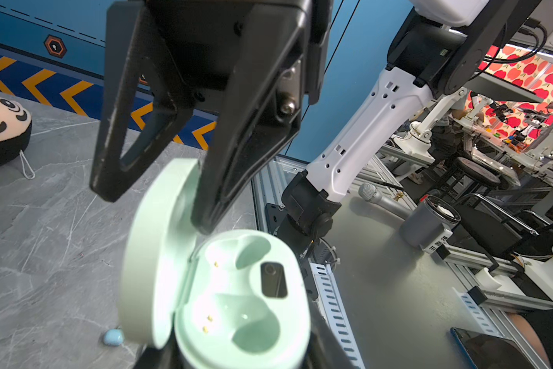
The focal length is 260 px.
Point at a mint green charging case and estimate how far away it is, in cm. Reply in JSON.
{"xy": [191, 291], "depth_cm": 8.0}
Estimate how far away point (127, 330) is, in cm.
6.5
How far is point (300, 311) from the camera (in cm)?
7.6
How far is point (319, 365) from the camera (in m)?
0.07
